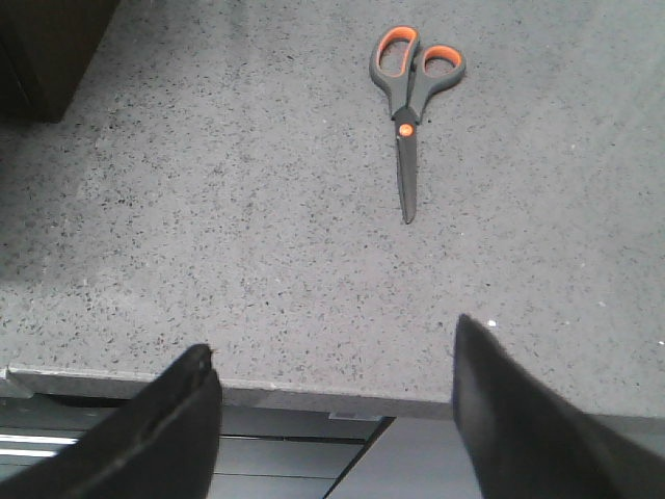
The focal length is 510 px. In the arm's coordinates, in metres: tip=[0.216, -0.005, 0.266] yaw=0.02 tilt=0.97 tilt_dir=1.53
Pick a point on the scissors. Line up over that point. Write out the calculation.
Scissors: at (408, 104)
Going straight down, the gripper lands at: (311, 493)
Offset right in the picture ≈ 0.071 m
Offset up in the picture ≈ 0.272 m
Picture right, in the arm's axes = (cos(yaw), sin(yaw)) = (cos(0.02), sin(0.02)) = (1.000, 0.020)
Picture up, in the arm's axes = (-sin(yaw), cos(yaw)) = (-0.020, 1.000)
Move = offset right · picture right + offset up · picture up = 0.071 · (1.000, 0.020) + 0.272 · (-0.020, 1.000) = (0.066, 0.273) m
Goal = tip + move = (0.216, -0.005) + (0.066, 0.273) = (0.282, 0.268) m
Distance to move = √(0.066² + 0.273²) = 0.281 m
Lined up before moving (within 0.02 m)? 0.281 ≥ 0.02, so no
